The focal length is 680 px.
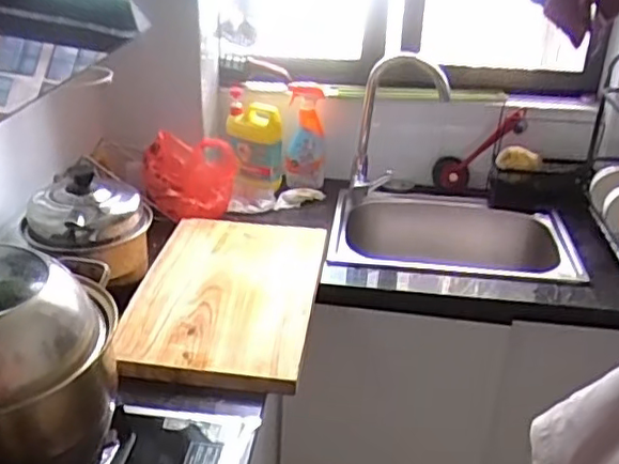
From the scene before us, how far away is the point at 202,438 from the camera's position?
969mm

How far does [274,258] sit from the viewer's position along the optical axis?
141.8 cm

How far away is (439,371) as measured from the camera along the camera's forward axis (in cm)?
153.4

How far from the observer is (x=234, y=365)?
108.4cm

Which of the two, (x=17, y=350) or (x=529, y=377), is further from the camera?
(x=529, y=377)

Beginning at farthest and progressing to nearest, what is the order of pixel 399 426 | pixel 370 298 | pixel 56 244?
pixel 399 426 > pixel 370 298 > pixel 56 244

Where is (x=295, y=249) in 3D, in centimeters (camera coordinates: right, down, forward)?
(-3.0, 3.8, 147.8)

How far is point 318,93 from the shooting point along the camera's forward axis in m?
1.65

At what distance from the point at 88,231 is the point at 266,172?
60.2 cm

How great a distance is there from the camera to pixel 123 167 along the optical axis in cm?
155.9

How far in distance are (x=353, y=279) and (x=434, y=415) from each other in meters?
0.43

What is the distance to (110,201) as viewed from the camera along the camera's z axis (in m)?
1.25

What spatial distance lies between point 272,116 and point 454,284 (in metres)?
0.58

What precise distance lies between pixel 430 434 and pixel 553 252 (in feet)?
1.70

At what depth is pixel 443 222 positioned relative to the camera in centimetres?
175.9

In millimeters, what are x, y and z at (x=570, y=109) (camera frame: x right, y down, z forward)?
(637, -299, 1700)

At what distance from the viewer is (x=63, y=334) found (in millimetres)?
737

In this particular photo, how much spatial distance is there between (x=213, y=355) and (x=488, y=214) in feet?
3.03

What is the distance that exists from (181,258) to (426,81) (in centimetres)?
75.4

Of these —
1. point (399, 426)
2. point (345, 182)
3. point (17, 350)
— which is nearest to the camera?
point (17, 350)

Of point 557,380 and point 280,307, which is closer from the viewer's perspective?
point 280,307

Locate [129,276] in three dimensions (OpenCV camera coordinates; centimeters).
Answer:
(-33.3, 8.2, 125.5)

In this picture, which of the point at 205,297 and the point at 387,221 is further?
the point at 387,221
